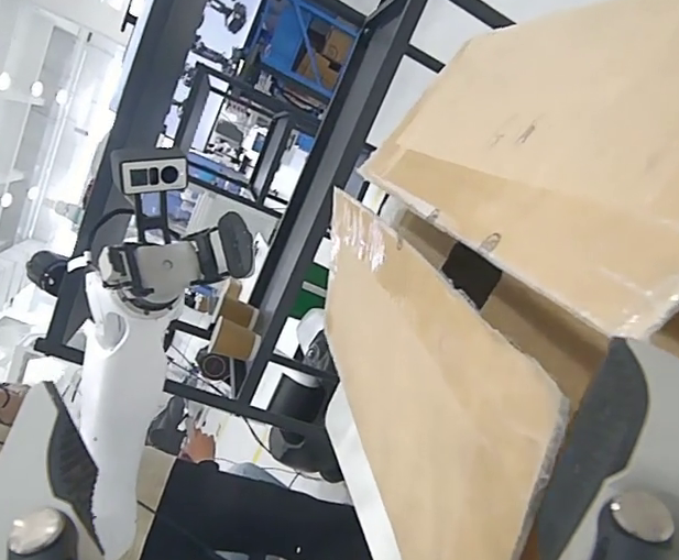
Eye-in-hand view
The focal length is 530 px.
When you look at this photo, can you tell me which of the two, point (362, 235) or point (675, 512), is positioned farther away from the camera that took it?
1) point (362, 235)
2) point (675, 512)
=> 1) point (362, 235)
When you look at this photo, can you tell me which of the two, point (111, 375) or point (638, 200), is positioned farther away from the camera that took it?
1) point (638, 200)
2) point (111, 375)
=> 2) point (111, 375)
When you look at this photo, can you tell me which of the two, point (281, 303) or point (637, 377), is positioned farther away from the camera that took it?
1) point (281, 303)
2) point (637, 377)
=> 1) point (281, 303)
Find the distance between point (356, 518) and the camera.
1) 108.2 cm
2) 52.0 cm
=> 1) 108.2 cm
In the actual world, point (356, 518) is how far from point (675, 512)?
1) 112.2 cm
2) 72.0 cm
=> 1) 112.2 cm
